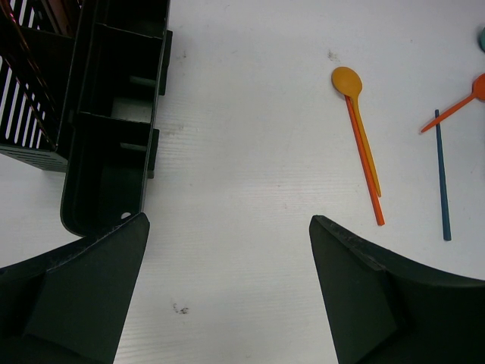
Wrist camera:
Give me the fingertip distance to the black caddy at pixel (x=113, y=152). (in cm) 19.4 centimetres
